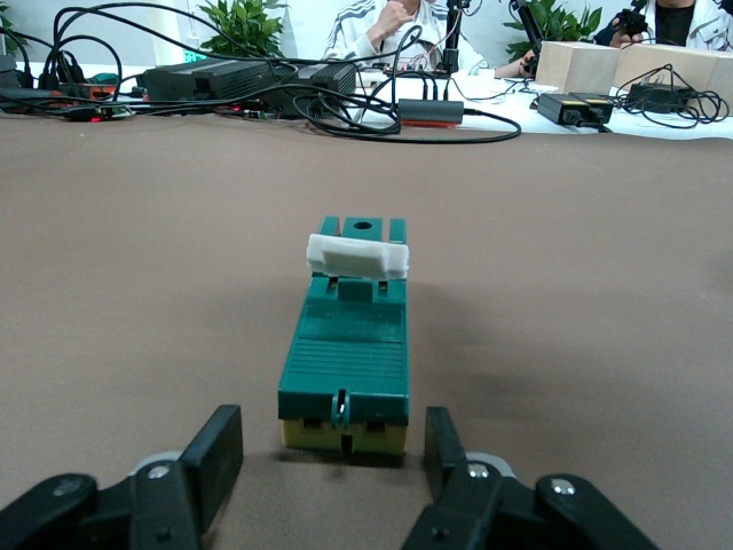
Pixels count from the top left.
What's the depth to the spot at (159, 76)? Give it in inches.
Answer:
~26.2 inches
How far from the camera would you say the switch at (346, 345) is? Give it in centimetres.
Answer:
~16.1 centimetres
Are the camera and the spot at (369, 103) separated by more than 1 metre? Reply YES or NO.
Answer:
NO
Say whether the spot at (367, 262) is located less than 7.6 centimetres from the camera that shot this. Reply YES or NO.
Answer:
NO
